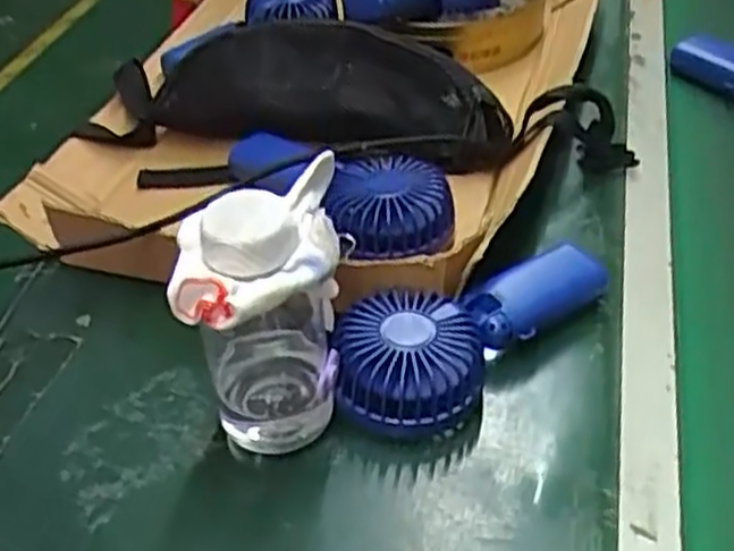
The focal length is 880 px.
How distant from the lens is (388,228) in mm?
559

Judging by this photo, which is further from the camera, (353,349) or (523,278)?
(523,278)

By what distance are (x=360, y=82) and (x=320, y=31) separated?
4.6 cm

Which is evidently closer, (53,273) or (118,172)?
(53,273)

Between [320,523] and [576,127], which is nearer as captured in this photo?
[320,523]

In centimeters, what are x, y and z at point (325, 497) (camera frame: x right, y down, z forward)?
(-2.2, 11.8, 46.4)

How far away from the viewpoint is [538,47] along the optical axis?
2.550 ft

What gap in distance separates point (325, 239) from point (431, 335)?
0.10 metres

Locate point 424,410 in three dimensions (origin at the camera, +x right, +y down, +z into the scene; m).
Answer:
(0.031, 0.073, 0.470)

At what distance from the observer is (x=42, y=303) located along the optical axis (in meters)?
0.57

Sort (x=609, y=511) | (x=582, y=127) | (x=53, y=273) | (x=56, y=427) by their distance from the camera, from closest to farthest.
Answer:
(x=609, y=511) < (x=56, y=427) < (x=53, y=273) < (x=582, y=127)

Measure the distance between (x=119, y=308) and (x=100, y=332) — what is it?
0.02 m

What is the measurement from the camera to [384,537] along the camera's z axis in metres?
0.44

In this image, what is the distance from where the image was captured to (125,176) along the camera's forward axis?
0.67 m

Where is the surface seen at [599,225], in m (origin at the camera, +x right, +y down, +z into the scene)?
(0.159, -0.034, 0.597)

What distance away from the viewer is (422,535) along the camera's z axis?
44.3 centimetres

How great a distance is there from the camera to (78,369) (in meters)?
0.53

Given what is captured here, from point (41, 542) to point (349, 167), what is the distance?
0.985 ft

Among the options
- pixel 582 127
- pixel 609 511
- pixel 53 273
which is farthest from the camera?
pixel 582 127

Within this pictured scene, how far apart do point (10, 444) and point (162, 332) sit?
0.11m

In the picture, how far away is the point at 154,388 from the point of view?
519 mm

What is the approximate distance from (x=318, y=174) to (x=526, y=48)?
1.236 ft

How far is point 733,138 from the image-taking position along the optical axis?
0.76m
